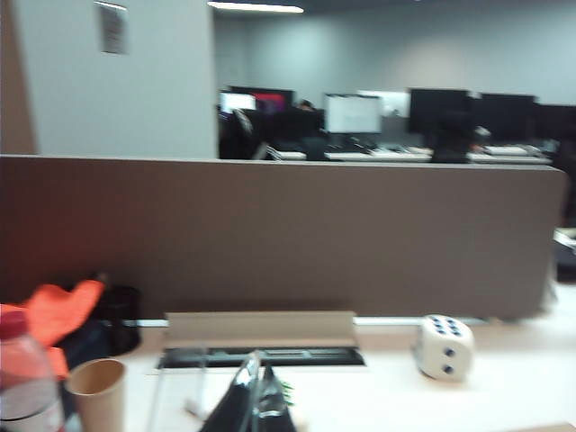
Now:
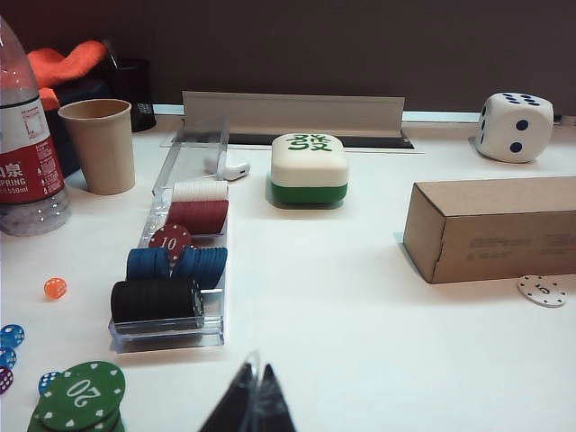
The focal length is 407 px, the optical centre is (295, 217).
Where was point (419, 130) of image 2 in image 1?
[369, 338]
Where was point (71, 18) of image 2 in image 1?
[75, 257]
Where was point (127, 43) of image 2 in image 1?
[122, 275]
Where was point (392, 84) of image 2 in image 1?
[346, 298]
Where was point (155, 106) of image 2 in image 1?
[141, 321]
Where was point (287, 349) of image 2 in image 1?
out of view
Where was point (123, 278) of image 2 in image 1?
out of view
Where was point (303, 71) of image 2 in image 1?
[271, 290]
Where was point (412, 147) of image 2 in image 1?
[364, 363]
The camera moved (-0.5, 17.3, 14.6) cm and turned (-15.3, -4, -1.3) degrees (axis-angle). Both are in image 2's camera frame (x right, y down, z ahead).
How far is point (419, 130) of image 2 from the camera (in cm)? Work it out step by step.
In image 1: (369, 338)
Lens distortion: small
Corrected for the turn = (369, 338) rotated by (15.3, 4, 1.3) degrees = (394, 229)
Disparity in y = 229 - 130 = 99 px
Pixels from centre = 229 - 217 = 12 px
Depth = (focal length * move down - pixels from centre * move ahead) / disparity = (407 * 17.3 - 12 * 14.6) / 99 = (7041.1 - 175.2) / 99 = 6865.9 / 99 = 69.4 cm
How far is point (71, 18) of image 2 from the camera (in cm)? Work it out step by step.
In image 1: (75, 257)
Lens distortion: small
Corrected for the turn = (75, 257) rotated by (15.3, 4, 1.3) degrees = (109, 143)
Disparity in y = 143 - 18 = 125 px
Pixels from centre = 143 - 217 = -74 px
Depth = (focal length * move down - pixels from centre * move ahead) / disparity = (407 * 17.3 - (-74) * 14.6) / 125 = (7041.1 - (-1080.4)) / 125 = 8121.5 / 125 = 65.0 cm
